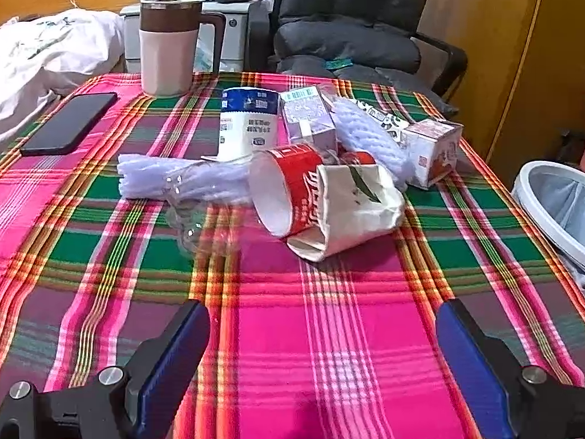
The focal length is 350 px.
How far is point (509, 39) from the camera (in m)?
0.620
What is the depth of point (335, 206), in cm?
21.0
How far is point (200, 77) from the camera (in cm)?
49.4
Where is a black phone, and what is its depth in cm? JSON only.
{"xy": [69, 123], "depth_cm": 33.4}
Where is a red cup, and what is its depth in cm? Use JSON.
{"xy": [292, 186], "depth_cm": 21.1}
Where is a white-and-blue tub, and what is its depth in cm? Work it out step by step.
Location: (247, 123)
Opposite edges: (219, 122), (277, 127)
Span in pixels = √((277 − 219)² + (127 − 122)²) = 58 px
True span ≈ 4.7 cm
Depth = focal length × true span / span in pixels = 350 × 4.7 / 58 = 28.4 cm
